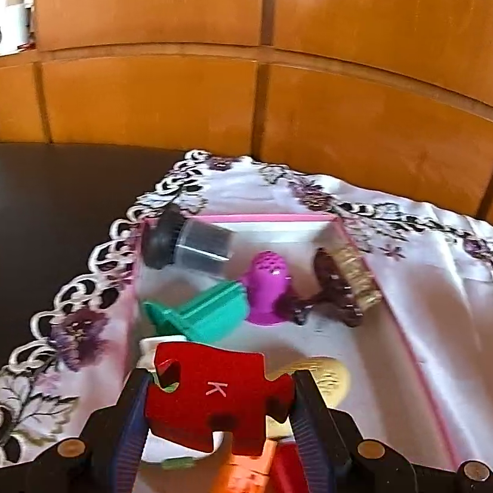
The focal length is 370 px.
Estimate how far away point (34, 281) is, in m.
0.315
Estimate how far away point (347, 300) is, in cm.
24.0
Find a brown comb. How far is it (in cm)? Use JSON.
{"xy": [341, 285], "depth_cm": 24.1}
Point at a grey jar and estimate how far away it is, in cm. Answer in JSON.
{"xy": [188, 247], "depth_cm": 28.8}
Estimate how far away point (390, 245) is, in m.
0.366
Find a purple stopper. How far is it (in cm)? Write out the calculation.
Position in the image: (270, 290)
Endpoints: (261, 251), (272, 325)
Apparent size = sqrt((272 - 261)^2 + (325 - 251)^2) = 75 px
Actual size ≈ 5.7 cm
Distance from the camera = focal length * actual size / apparent size = 370 * 5.7 / 75 = 28.1 cm
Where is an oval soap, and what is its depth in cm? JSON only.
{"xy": [326, 377], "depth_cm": 21.1}
